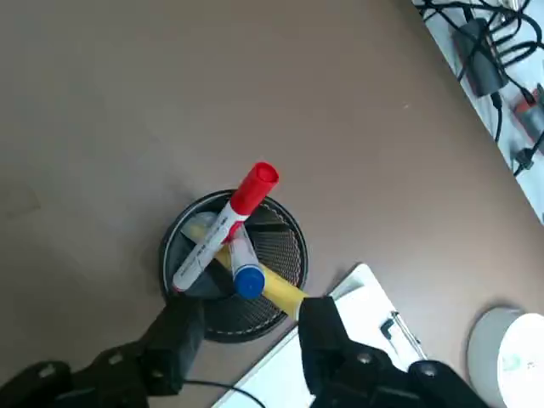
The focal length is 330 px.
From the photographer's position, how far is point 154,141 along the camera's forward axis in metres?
0.273

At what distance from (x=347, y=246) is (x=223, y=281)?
13.5cm

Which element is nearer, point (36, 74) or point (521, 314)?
point (36, 74)

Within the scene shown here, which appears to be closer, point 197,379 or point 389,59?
point 197,379

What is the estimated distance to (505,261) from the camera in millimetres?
424

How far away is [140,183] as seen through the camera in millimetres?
266

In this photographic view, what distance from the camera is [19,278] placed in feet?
0.757

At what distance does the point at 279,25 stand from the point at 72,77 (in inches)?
7.66

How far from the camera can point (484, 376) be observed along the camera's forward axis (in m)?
0.367

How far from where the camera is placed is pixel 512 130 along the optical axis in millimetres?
458

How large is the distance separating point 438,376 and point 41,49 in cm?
31.9

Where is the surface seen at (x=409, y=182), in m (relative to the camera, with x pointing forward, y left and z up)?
(0.373, -0.153, 0.029)

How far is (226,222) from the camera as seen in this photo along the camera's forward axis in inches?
7.51

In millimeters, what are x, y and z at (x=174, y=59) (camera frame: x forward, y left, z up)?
(285, 87, 129)

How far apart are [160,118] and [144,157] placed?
36mm

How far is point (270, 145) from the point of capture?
0.312 m

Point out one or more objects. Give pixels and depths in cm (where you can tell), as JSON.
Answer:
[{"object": "yellow marker", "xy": [275, 288], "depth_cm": 18.8}, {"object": "red cap", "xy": [254, 189], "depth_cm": 17.0}, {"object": "round black mesh pen cup", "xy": [279, 251]}]

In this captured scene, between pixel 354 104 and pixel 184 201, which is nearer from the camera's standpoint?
pixel 184 201
